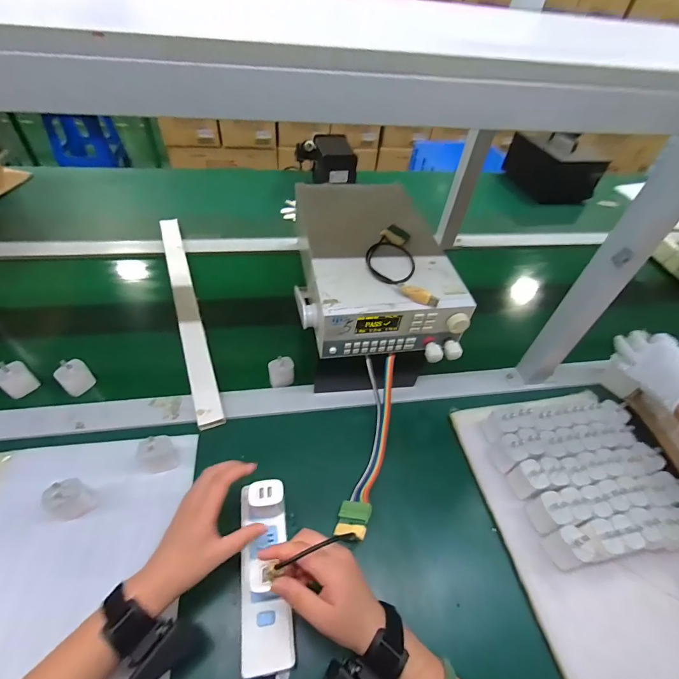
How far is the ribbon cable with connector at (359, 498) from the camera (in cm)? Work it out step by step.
Endpoints: (395, 355), (348, 540)
True span ≈ 27.9 cm
Span in pixels = sqrt((395 - 348)^2 + (540 - 355)^2) = 191 px
Focal length ≈ 360 px
Distance from the camera = focal length * true span / span in pixels = 360 * 27.9 / 191 = 52.6 cm
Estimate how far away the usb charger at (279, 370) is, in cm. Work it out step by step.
Endpoints: (280, 356), (280, 388)
True span ≈ 5.5 cm
Span in pixels = 388 - 356 = 32 px
Distance from the camera = focal length * true span / span in pixels = 360 * 5.5 / 32 = 61.9 cm
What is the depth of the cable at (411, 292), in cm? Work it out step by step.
Endpoints: (392, 224), (429, 306)
True span ≈ 13.2 cm
Span in pixels = sqrt((429 - 392)^2 + (306 - 224)^2) = 90 px
Distance from the camera = focal length * true span / span in pixels = 360 * 13.2 / 90 = 52.8 cm
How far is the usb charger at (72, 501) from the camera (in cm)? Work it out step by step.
Endpoints: (41, 499), (97, 499)
True span ≈ 7.1 cm
Span in pixels = 97 - 41 = 56 px
Distance from the camera = focal length * true span / span in pixels = 360 * 7.1 / 56 = 45.6 cm
